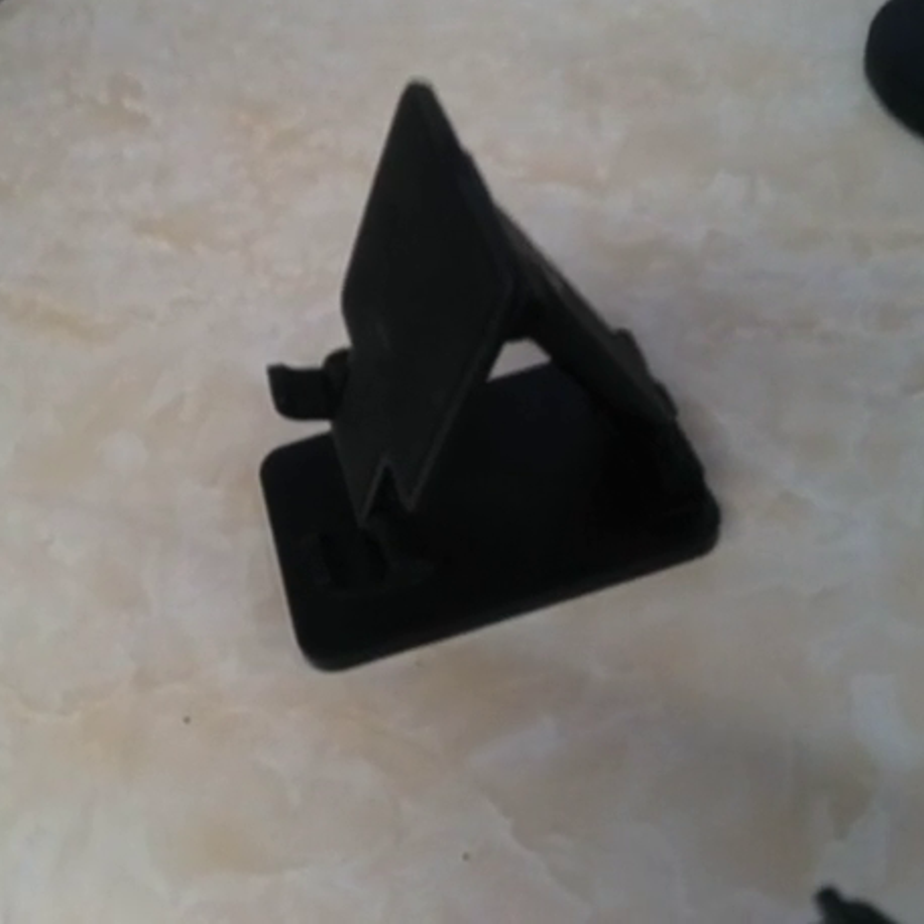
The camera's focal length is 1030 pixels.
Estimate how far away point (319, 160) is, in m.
0.38
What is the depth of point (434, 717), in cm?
25.0
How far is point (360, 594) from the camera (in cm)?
26.6
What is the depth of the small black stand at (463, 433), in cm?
25.4
